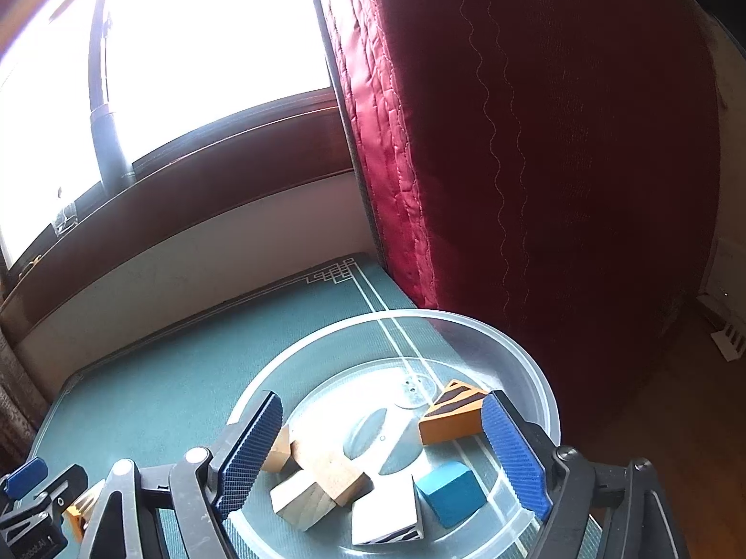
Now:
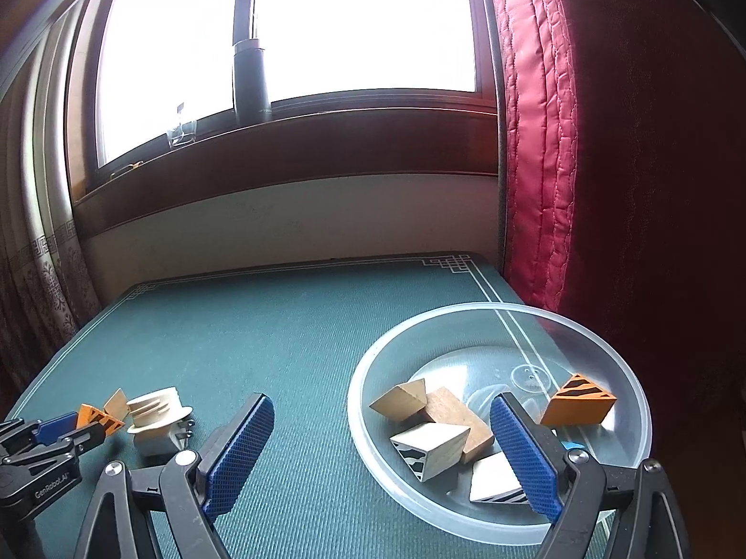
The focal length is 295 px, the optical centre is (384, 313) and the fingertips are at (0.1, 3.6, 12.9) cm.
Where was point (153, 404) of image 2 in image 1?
[88, 499]
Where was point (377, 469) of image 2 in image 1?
[254, 539]
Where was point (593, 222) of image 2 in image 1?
[449, 193]
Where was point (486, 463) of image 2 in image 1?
[359, 506]
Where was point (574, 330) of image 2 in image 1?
[453, 322]
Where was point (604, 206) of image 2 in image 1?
[455, 172]
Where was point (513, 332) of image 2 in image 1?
[395, 339]
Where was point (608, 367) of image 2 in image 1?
[499, 354]
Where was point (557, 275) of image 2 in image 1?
[425, 263]
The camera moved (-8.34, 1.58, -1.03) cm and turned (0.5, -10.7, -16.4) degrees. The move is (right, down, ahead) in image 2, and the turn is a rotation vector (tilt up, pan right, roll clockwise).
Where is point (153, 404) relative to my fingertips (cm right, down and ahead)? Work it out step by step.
Match in image 1: (88, 499)
Lens distortion: too large to triangulate
Depth ≈ 16.5 cm
Right of the camera ≈ -17.6 cm
Down from the camera ≈ 6.9 cm
From the fingertips = (right, down, depth) − fingertips = (-17.6, 6.9, 16.5) − (0.1, 3.6, 12.9) = (-17.7, 3.3, 3.6) cm
Would closing now pinch that exact spot? no
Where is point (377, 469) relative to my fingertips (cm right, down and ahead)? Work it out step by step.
Match in image 1: (254, 539)
Lens distortion: too large to triangulate
Depth ≈ 14.0 cm
Right of the camera ≈ -0.4 cm
Down from the camera ≈ 8.2 cm
From the fingertips = (right, down, depth) − fingertips = (-0.4, 8.2, 14.0) − (0.1, 3.6, 12.9) = (-0.5, 4.6, 1.1) cm
Would closing now pinch that exact spot? no
